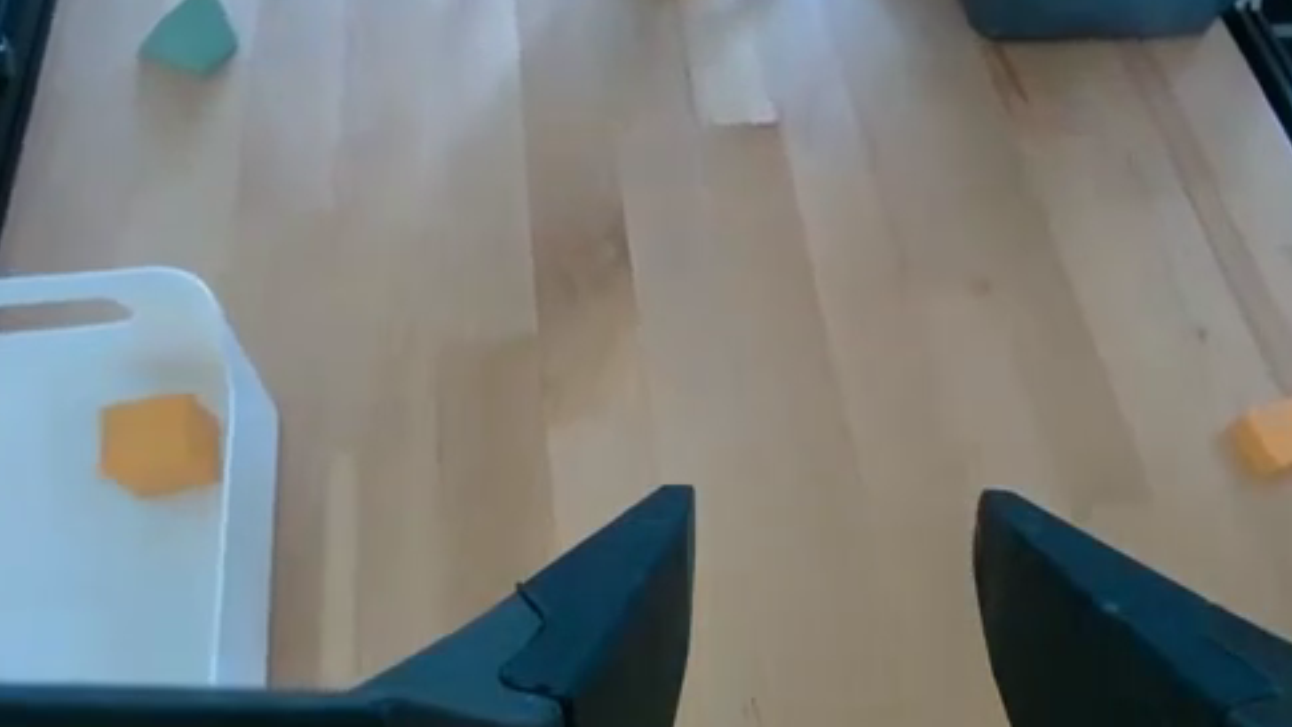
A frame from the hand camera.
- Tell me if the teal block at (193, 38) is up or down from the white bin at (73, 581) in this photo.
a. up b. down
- a.
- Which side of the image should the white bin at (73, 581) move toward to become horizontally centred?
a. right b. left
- a.
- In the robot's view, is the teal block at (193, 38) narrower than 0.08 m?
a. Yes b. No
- a.
